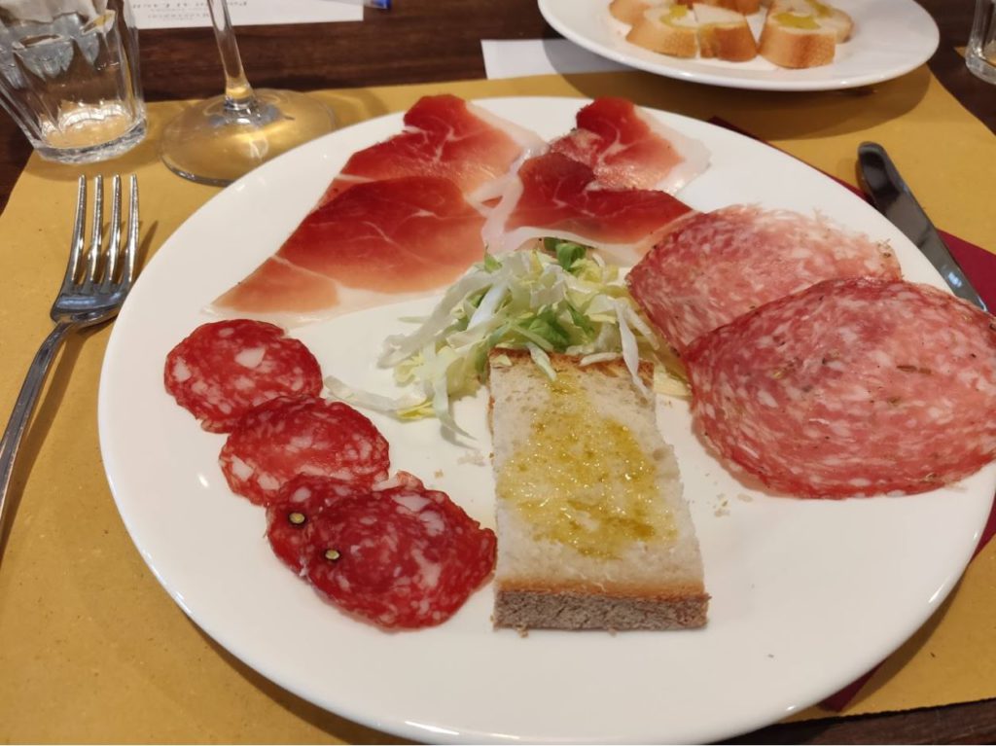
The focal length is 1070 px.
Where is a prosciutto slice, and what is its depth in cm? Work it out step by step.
Location: (365, 252)
Edges: (215, 307), (476, 210)
Size in pixels = √((476 - 215)² + (307 - 210)²) = 278 px
Physical size ≈ 9.6 cm
Distance = focal length × physical size / size in pixels = 1070 × 9.6 / 278 = 36.9 cm
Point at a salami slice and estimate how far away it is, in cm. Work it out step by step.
Location: (744, 266)
Edges: (630, 291), (885, 245)
Size in pixels = √((885 - 630)² + (291 - 245)²) = 259 px
Physical size ≈ 8.0 cm
Distance = focal length × physical size / size in pixels = 1070 × 8.0 / 259 = 33.1 cm
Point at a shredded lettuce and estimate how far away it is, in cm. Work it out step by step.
Location: (515, 322)
Edges: (330, 387), (625, 289)
Size in pixels = √((625 - 330)² + (387 - 289)²) = 311 px
Physical size ≈ 9.9 cm
Distance = focal length × physical size / size in pixels = 1070 × 9.9 / 311 = 34.1 cm
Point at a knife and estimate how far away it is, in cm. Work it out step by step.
Location: (909, 216)
Edges: (858, 147), (983, 309)
Size in pixels = √((983 - 858)² + (309 - 147)²) = 205 px
Physical size ≈ 7.5 cm
Distance = focal length × physical size / size in pixels = 1070 × 7.5 / 205 = 39.1 cm
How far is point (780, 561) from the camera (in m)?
0.280
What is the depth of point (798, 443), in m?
0.292
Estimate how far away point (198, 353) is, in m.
0.317
